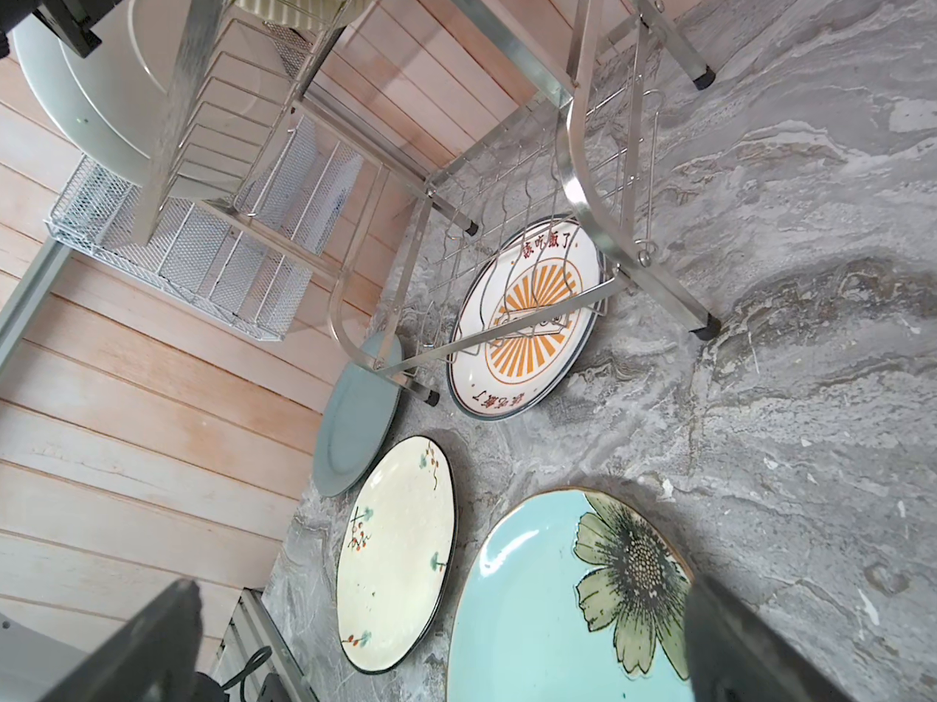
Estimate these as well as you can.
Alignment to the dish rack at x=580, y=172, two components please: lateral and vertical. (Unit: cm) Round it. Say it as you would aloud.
seven centimetres right, four centimetres up
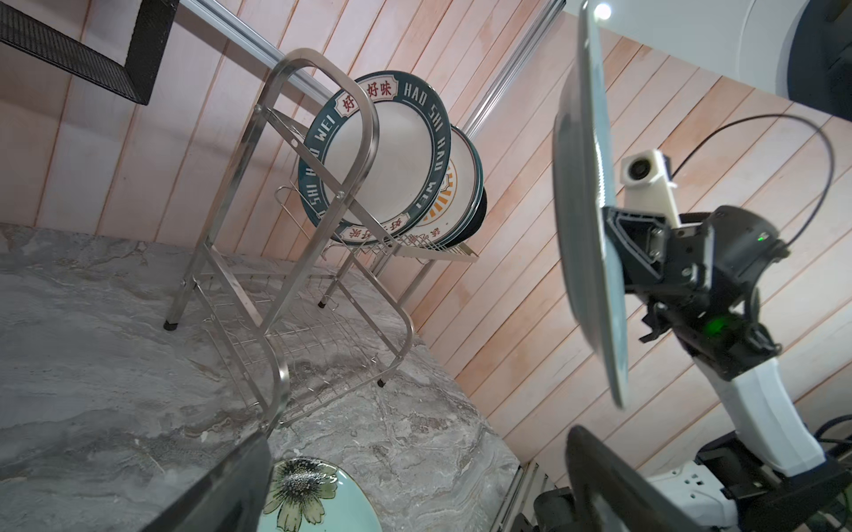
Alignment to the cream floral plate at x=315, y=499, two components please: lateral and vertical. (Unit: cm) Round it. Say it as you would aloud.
thirteen centimetres left, thirty-two centimetres down
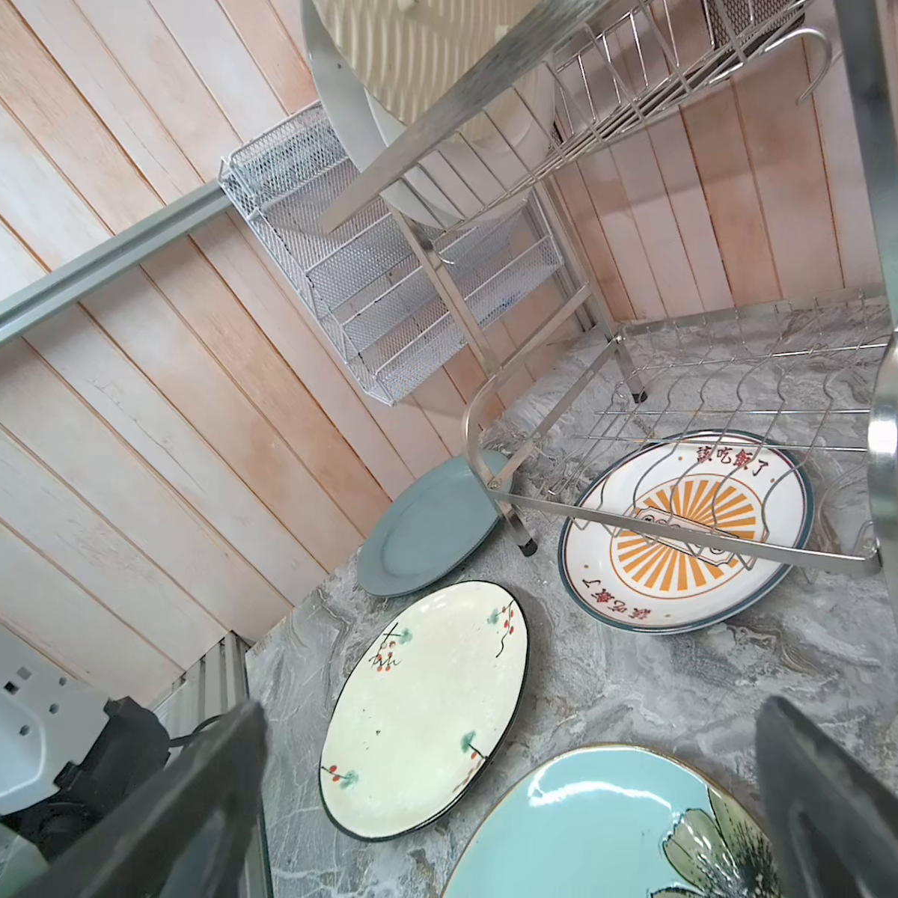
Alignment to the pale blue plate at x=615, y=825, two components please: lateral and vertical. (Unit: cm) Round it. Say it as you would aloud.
six centimetres right, twenty-one centimetres down
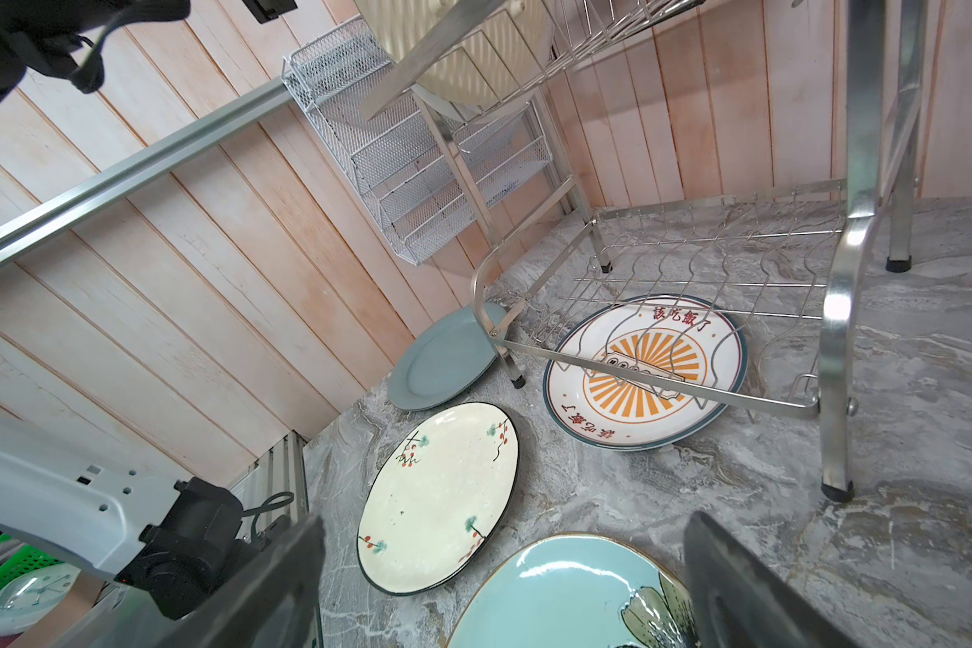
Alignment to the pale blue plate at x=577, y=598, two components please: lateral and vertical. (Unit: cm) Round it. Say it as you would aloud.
five centimetres right, twenty centimetres down
